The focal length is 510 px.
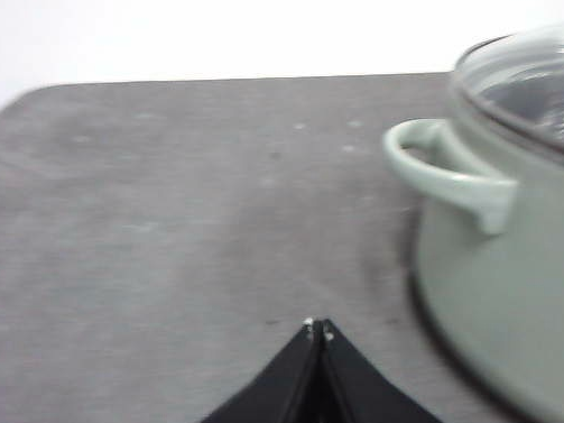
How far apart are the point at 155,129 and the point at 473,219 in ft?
1.461

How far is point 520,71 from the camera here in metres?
0.304

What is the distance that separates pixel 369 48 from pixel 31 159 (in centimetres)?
45.7

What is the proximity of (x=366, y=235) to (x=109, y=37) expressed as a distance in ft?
1.676

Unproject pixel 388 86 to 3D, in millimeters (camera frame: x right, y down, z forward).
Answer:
(143, -167, 684)

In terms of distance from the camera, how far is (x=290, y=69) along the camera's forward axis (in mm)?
738

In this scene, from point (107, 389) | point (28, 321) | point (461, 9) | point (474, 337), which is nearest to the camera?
point (474, 337)

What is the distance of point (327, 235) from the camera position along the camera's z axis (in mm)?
384

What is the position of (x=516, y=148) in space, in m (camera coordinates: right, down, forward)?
(0.090, -0.024, 0.192)

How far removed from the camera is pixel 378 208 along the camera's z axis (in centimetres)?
41.4

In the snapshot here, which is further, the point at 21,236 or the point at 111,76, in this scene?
the point at 111,76

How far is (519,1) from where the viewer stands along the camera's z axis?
2.282 feet

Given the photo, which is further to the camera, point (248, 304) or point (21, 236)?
point (21, 236)

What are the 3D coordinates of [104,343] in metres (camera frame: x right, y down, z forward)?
(-0.101, 0.076, 0.299)

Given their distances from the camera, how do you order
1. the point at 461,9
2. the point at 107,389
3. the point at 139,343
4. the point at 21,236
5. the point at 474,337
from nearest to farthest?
1. the point at 474,337
2. the point at 107,389
3. the point at 139,343
4. the point at 21,236
5. the point at 461,9

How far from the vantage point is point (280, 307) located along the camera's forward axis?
316 millimetres

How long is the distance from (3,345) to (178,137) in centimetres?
31.1

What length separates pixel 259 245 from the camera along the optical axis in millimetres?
377

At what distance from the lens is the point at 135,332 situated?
0.305m

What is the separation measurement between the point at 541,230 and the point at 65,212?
0.368m

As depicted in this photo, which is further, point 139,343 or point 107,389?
point 139,343

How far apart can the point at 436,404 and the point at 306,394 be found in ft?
0.574

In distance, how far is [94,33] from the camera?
71.2cm
